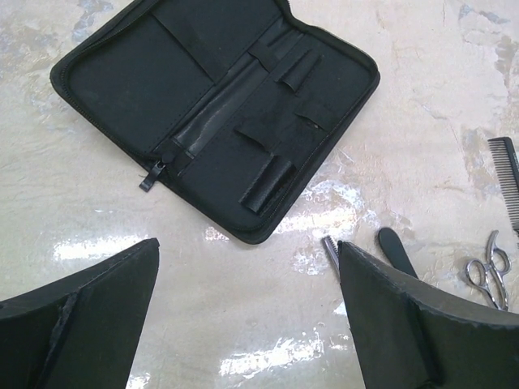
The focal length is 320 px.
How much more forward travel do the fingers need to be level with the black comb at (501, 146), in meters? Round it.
Still 0.19 m.
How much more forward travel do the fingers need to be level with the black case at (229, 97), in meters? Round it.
Still 0.18 m.
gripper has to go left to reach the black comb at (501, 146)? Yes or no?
No
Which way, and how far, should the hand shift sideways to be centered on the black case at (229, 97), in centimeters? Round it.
About 2 cm to the left, I think.
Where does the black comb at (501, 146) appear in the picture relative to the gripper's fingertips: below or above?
In the picture, the black comb at (501, 146) is above the gripper's fingertips.
